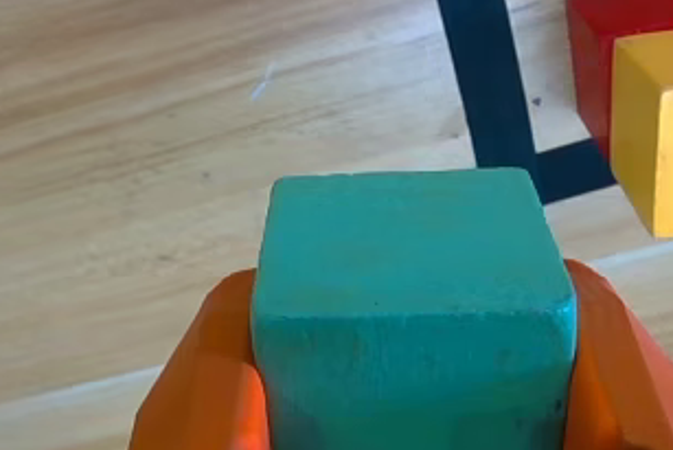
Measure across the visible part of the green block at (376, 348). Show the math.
True size ≈ 4.1 cm
Endpoints: (255, 353), (575, 340)
Size in the image = √((575 - 255)² + (353 - 340)²) = 320 px
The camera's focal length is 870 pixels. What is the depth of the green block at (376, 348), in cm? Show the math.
Distance = focal length × true size / size in the image = 870 × 4.1 / 320 = 11.1 cm
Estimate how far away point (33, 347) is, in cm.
32.4
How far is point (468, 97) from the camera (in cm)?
27.7
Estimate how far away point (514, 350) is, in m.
0.110
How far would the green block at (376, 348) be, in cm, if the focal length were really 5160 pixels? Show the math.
Distance = focal length × true size / size in the image = 5160 × 4.1 / 320 = 66.1 cm
